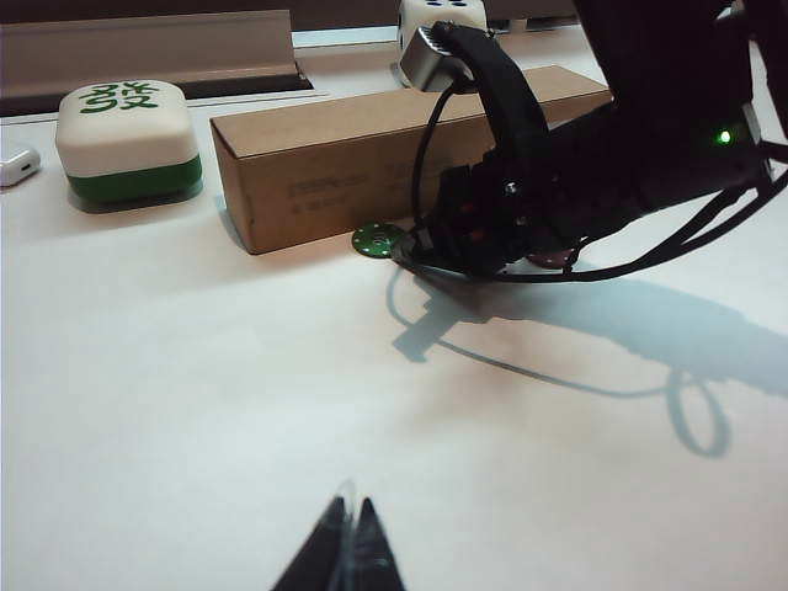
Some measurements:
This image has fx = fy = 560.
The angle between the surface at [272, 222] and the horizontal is 88 deg.
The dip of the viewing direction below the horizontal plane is 40 deg.
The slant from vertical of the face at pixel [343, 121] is 90 deg.
